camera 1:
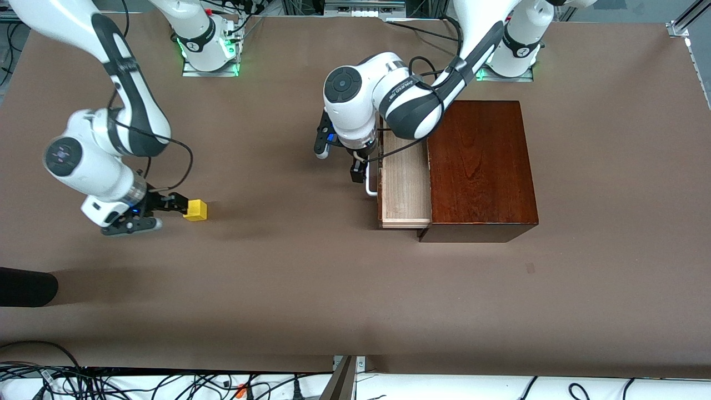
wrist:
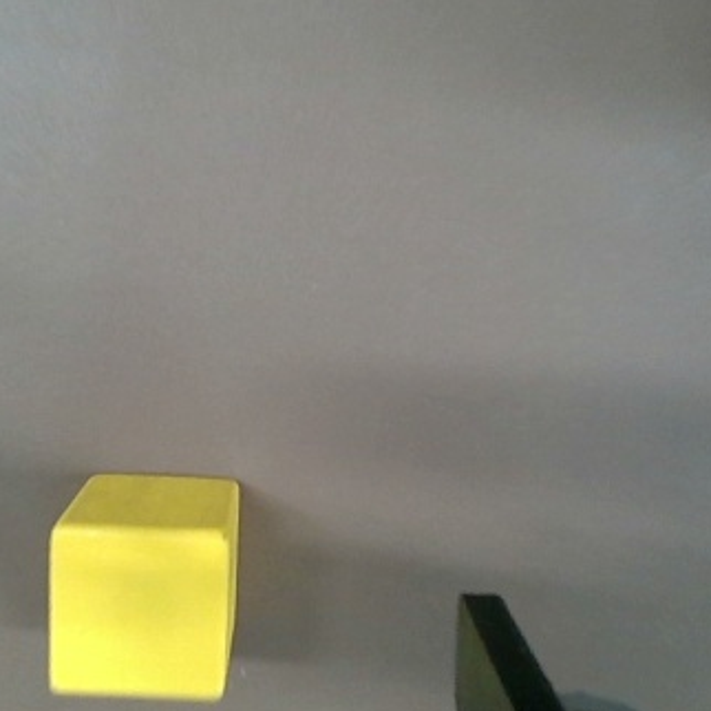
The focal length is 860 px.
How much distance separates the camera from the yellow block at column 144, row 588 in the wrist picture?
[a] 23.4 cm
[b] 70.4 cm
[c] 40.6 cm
a
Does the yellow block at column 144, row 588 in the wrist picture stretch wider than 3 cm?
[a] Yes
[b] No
a
